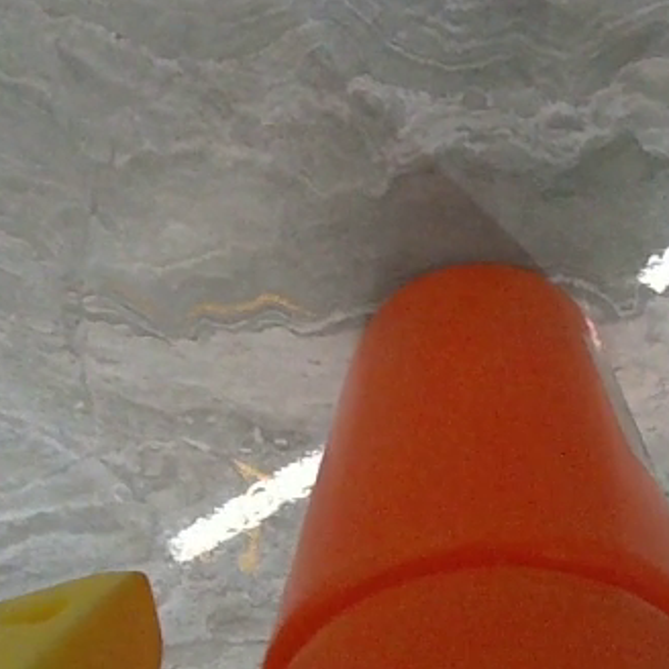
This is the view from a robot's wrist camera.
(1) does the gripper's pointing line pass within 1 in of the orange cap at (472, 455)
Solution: yes
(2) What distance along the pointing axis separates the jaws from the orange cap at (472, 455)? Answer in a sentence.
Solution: Looking down the gripper's axis, the fingertips are behind the orange cap at (472, 455) by 0.8 cm.
